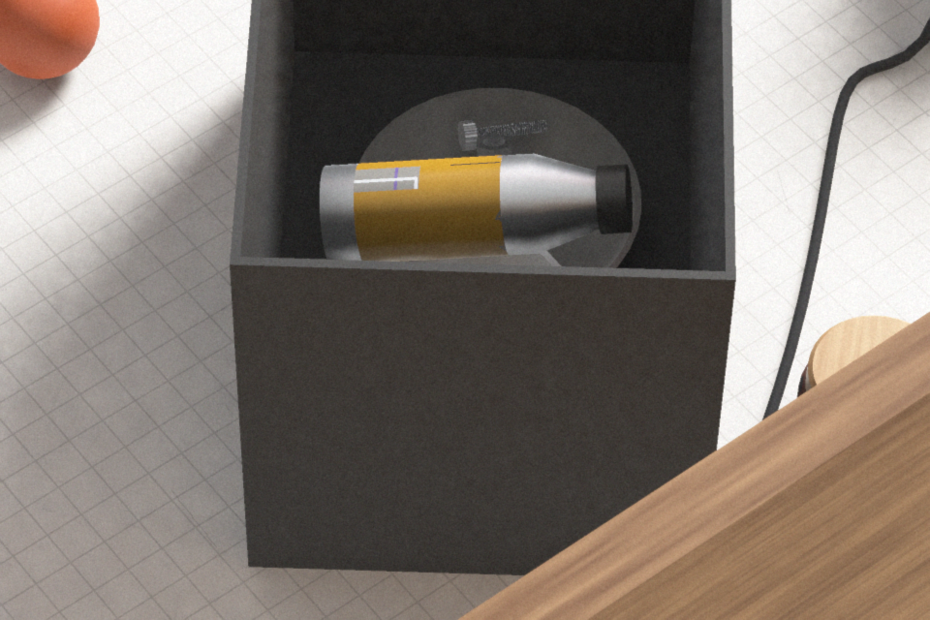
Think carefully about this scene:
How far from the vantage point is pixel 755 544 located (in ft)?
3.310

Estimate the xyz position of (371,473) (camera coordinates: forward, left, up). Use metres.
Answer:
(1.627, 0.040, -0.069)

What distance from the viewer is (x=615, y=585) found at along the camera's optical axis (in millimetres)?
978

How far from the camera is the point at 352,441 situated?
160.8 cm

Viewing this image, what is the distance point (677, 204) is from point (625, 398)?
0.818 feet

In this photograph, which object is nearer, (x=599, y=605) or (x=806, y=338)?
(x=599, y=605)

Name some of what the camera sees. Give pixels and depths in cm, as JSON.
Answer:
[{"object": "bottle", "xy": [468, 206], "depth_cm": 166.0}, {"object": "bolt", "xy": [473, 132], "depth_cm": 178.9}]

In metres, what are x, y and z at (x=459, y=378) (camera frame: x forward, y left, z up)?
(1.569, 0.002, -0.028)

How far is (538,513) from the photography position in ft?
5.407

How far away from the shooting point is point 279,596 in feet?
5.512

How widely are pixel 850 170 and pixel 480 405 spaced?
1.042ft

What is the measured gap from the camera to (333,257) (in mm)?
1679

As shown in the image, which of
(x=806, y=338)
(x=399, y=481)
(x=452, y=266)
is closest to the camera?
(x=452, y=266)

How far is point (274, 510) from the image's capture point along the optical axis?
5.419 feet

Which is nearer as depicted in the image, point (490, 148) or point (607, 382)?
point (607, 382)

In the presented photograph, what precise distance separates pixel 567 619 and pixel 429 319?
572mm

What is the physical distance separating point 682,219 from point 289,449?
27.8cm

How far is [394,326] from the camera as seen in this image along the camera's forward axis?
1.542 meters
